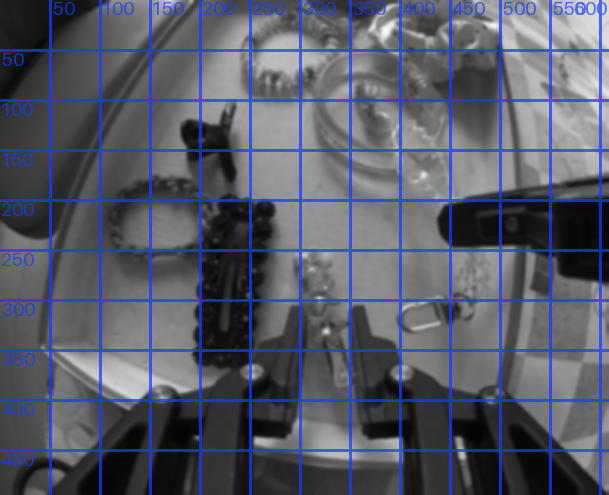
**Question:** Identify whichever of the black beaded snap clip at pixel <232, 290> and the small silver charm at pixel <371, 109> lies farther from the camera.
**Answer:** small silver charm

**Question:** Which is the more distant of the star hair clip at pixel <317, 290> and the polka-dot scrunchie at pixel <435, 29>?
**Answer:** polka-dot scrunchie

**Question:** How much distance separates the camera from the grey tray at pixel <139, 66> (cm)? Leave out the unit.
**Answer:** 12.6

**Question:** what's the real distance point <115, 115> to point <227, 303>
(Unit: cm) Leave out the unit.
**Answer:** 11.1

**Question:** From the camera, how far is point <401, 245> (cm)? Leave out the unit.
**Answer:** 14.3

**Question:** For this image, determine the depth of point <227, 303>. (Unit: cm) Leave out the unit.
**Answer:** 12.8

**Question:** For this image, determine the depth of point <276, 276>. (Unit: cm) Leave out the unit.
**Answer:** 13.8

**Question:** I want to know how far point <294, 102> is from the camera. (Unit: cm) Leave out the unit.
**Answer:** 15.6

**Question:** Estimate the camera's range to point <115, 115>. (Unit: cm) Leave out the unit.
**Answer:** 12.1

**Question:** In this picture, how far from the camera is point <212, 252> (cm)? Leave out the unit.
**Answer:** 13.0

